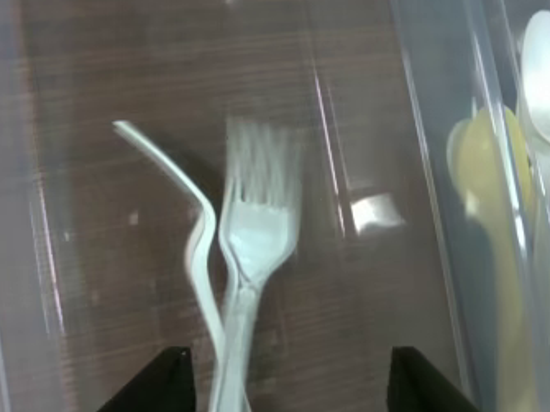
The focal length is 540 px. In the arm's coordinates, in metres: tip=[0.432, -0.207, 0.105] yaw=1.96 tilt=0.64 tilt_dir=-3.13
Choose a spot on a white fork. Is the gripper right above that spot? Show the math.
White fork: pixel (265, 151)
Going straight down, the gripper lands at: (212, 308)
Offset right in the picture ≈ 0.019 m
Offset up in the picture ≈ 0.062 m
Picture right, in the arm's axes = (cos(yaw), sin(yaw)) = (cos(1.96), sin(1.96)) = (-0.379, 0.925)
Picture up, in the arm's axes = (-sin(yaw), cos(yaw)) = (-0.925, -0.379)
Move = offset right × picture right + offset up × picture up = 0.019 × (-0.379, 0.925) + 0.062 × (-0.925, -0.379) = (-0.065, -0.006) m
New position = tip + move = (0.432, -0.207) + (-0.065, -0.006) = (0.367, -0.213) m
Distance to move = √((-0.065)² + (-0.006)²) = 0.065 m
Lined up (within 0.02 m)? 0.065 ≥ 0.02, so no
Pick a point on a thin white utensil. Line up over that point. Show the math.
Thin white utensil: pixel (199, 245)
Going straight down, the gripper lands at: (212, 308)
Offset right in the picture ≈ -0.006 m
Offset up in the picture ≈ 0.024 m
Picture right, in the arm's axes = (cos(yaw), sin(yaw)) = (cos(1.96), sin(1.96)) = (-0.379, 0.925)
Picture up, in the arm's axes = (-sin(yaw), cos(yaw)) = (-0.925, -0.379)
Move = offset right × picture right + offset up × picture up = -0.006 × (-0.379, 0.925) + 0.024 × (-0.925, -0.379) = (-0.020, -0.015) m
New position = tip + move = (0.432, -0.207) + (-0.020, -0.015) = (0.412, -0.222) m
Distance to move = √((-0.020)² + (-0.015)²) = 0.025 m
Already lined up (within 0.02 m)? 0.025 ≥ 0.02, so no
